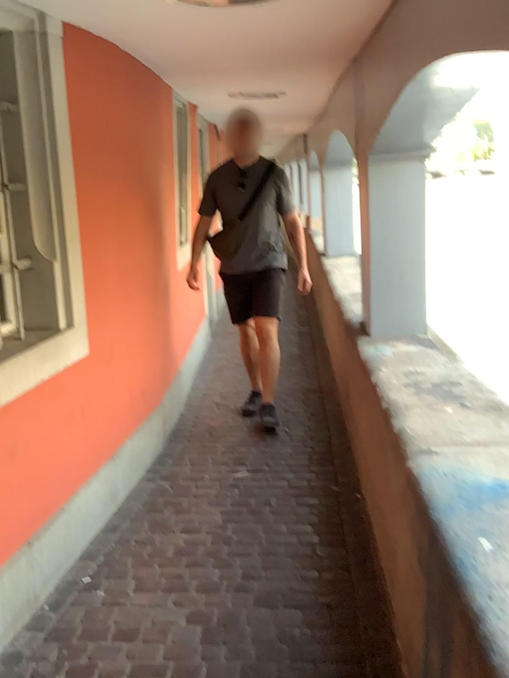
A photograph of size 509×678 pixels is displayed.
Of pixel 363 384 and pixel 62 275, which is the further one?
pixel 363 384

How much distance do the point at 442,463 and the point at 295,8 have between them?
1508 millimetres

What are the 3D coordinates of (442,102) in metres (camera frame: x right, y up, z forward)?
(0.66, 0.83, 2.86)

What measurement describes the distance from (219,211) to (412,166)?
1.20 meters

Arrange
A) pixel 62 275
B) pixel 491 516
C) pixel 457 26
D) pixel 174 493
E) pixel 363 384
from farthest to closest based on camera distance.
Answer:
pixel 174 493 > pixel 363 384 > pixel 62 275 > pixel 491 516 > pixel 457 26

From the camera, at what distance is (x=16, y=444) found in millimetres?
2612

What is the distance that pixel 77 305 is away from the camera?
3037 millimetres

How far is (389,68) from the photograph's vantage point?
2.38 m

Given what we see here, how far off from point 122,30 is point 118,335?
1297mm

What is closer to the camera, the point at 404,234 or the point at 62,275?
the point at 62,275

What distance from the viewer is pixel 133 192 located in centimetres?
380

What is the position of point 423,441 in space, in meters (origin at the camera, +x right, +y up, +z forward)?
(0.50, -0.30, 2.40)

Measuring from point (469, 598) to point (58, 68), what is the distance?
7.45ft

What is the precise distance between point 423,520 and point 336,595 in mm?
858

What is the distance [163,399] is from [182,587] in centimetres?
177

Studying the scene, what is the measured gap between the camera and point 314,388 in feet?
16.2

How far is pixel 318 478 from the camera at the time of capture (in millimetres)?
3780

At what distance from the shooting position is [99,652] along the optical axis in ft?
7.99

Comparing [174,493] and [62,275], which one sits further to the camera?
[174,493]

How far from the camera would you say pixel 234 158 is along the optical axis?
445 cm

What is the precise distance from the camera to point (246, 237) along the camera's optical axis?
177 inches

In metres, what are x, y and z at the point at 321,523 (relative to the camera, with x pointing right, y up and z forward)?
(0.27, -0.75, 3.28)

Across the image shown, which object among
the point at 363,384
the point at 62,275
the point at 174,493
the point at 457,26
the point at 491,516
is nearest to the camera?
the point at 457,26
